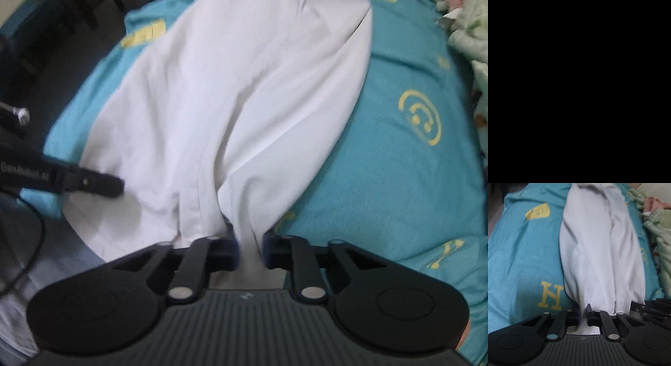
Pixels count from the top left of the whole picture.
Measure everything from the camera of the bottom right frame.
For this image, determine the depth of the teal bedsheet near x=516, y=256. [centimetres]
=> The depth is 17.0 centimetres.
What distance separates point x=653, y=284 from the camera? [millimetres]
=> Somewhere near 365 millimetres.
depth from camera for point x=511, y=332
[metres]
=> Maybe 0.054 metres.
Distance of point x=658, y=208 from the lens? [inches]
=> Estimated at 16.3 inches.
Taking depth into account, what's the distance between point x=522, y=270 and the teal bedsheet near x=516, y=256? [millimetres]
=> The distance is about 32 millimetres.
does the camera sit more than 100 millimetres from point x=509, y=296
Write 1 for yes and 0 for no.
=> 1
